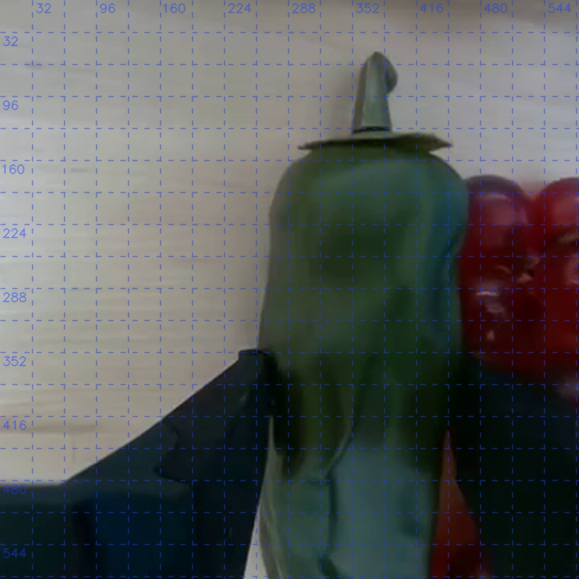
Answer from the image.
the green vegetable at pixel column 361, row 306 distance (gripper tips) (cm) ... 3.0
